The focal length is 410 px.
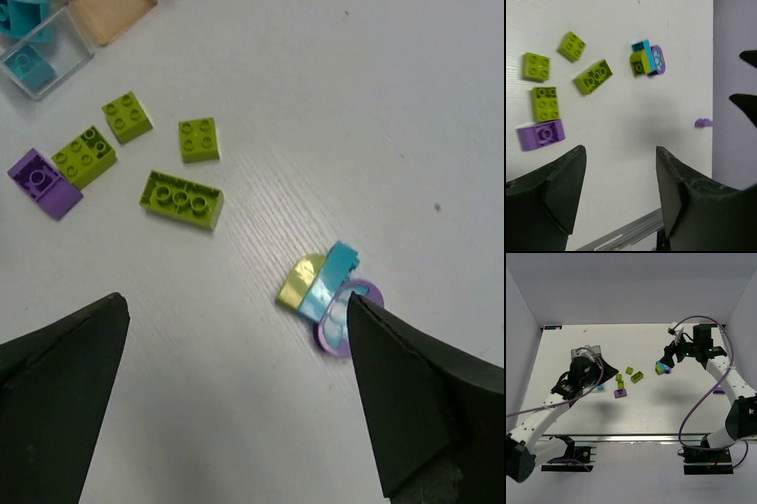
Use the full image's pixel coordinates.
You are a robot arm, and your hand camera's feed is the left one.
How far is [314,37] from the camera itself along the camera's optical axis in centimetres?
39.5

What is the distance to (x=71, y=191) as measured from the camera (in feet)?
1.172

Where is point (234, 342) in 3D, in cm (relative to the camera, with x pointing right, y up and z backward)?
(-1.4, -7.5, -34.3)

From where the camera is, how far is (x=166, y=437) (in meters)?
0.330

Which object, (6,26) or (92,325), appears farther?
(6,26)

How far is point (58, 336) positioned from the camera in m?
0.101

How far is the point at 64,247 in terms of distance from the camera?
0.364m

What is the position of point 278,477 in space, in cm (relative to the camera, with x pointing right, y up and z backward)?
(2.1, -17.9, -32.2)

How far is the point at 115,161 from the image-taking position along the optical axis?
37.3 cm

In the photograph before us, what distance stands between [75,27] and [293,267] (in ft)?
0.930

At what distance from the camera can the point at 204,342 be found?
13.53 inches

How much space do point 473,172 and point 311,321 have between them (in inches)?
7.88

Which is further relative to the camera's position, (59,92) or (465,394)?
(59,92)

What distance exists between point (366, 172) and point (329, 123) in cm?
5.7

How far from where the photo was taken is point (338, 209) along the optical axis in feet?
1.187

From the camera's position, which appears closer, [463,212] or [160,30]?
[463,212]

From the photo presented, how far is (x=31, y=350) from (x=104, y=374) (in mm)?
40
